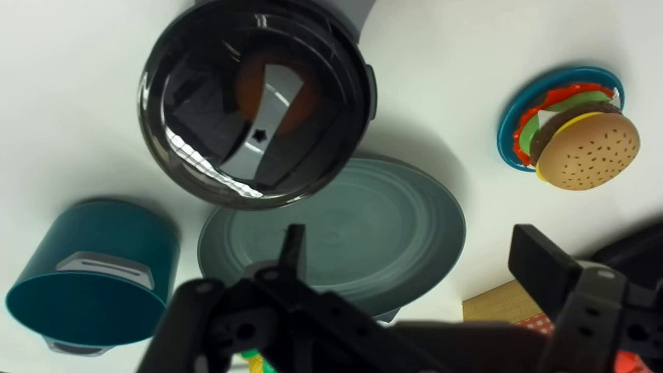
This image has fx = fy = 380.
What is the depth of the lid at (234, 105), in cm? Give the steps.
Physical span ≈ 11.9 cm
Opposite edges: (138, 105), (375, 105)
Apparent span = 375 - 138 = 237 px
Distance from the camera = focal length * physical span / apparent span = 380 * 11.9 / 237 = 19.1 cm
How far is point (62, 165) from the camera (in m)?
0.309
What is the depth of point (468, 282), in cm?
49.5
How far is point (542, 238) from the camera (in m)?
0.139
